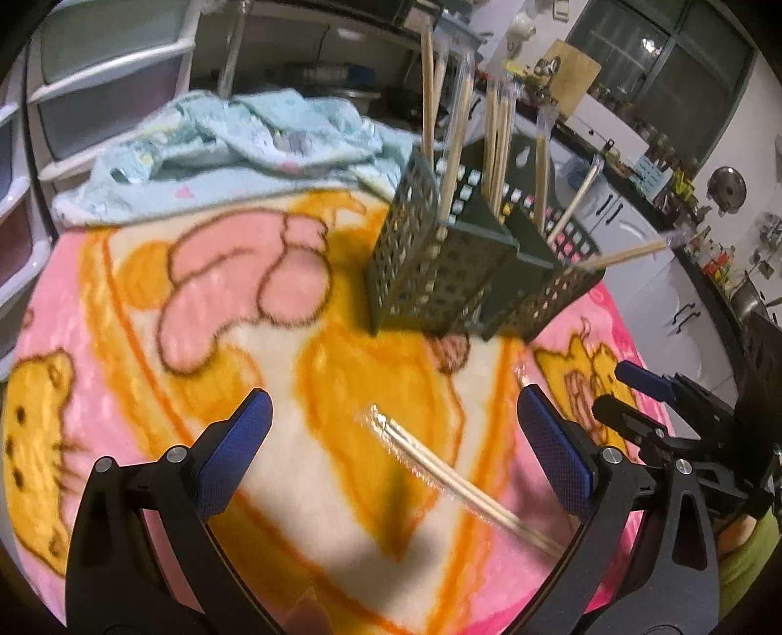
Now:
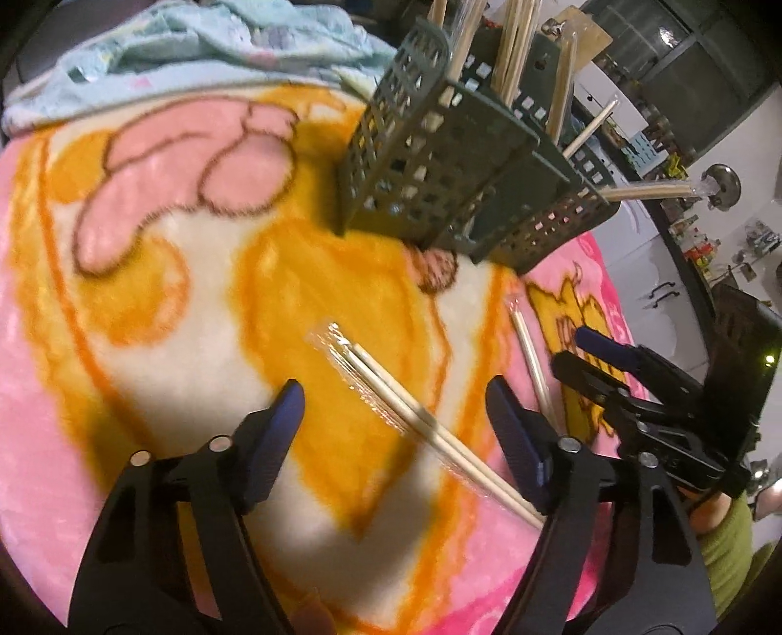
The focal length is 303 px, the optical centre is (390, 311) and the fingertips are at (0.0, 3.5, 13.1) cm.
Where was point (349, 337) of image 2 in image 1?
[386, 415]
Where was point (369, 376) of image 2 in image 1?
[402, 442]
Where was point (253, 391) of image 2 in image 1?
[318, 458]
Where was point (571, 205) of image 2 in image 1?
[559, 283]
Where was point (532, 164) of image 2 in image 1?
[517, 263]
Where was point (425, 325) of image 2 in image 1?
[444, 400]
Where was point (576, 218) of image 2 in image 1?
[567, 290]
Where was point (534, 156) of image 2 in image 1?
[518, 257]
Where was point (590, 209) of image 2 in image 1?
[578, 281]
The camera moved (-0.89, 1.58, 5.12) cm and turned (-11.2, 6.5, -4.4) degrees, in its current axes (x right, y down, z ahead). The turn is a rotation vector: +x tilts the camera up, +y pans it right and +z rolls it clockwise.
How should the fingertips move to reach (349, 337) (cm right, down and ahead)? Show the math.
Same point in image 1: (386, 415)
Lens distortion: too large to triangulate
Depth by eye ≈ 14.4 cm
Right of the camera = (x - centre x) × depth / focal length = (349 - 390) × 14.4 / 303 = -1.9 cm
Down from the camera = (y - centre y) × depth / focal length = (337 - 311) × 14.4 / 303 = 1.2 cm
From the fingertips = (right, down, depth) - fingertips = (-1.9, 1.2, 14.4) - (0.0, 3.5, 13.1) = (-1.9, -2.3, 1.3) cm
Is that point where the fingertips would close? no
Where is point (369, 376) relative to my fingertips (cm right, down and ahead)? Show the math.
Same point in image 1: (402, 442)
Lens distortion: small
With the camera's turn undone = (402, 442) rotated by (11.2, -6.5, 4.4) degrees = (360, 376)
Shift in x = 360 - 369 = -9 px, too small to triangulate
Depth by eye ≈ 13.9 cm
Right of the camera = (x - centre x) × depth / focal length = (369 - 390) × 13.9 / 303 = -1.0 cm
Down from the camera = (y - centre y) × depth / focal length = (376 - 311) × 13.9 / 303 = 3.0 cm
From the fingertips = (right, down, depth) - fingertips = (-1.0, 3.0, 13.9) - (0.0, 3.5, 13.1) = (-1.0, -0.5, 0.8) cm
Is that point where the fingertips would close? maybe
